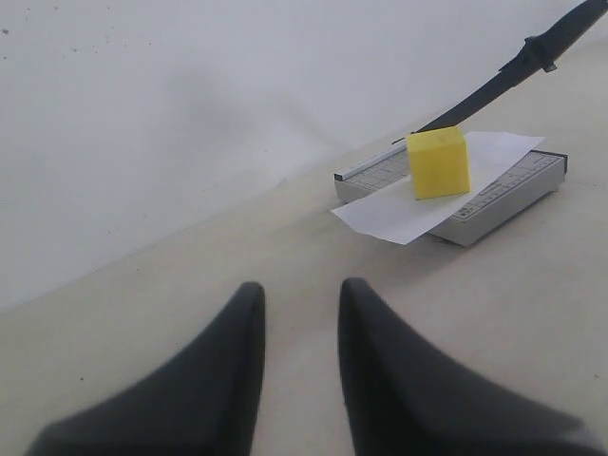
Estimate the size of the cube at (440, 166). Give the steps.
Real size ~ 7.8 cm
Endpoints: (434, 130), (445, 196)
Apparent size = sqrt((445 - 434)**2 + (196 - 130)**2) = 67 px
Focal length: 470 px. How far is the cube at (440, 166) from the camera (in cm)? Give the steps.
Depth = focal length * real size / apparent size = 470 * 7.8 / 67 = 54.7 cm
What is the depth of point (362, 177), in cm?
64.0
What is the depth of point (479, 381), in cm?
7.1
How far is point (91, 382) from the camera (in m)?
0.46
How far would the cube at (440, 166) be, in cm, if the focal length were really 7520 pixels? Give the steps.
Depth = focal length * real size / apparent size = 7520 * 7.8 / 67 = 875.5 cm
